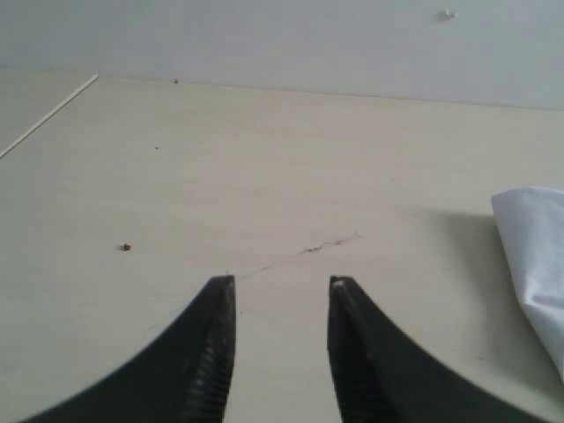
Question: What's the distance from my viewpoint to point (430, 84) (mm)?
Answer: roughly 644 millimetres

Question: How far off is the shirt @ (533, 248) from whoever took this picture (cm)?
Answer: roughly 35.7 centimetres

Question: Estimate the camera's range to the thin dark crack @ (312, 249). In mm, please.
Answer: roughly 386 millimetres

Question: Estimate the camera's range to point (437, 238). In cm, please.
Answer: roughly 40.3 centimetres

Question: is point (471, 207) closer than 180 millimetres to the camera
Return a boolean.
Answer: false

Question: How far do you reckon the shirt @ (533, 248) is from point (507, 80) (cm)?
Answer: roughly 35.9 centimetres

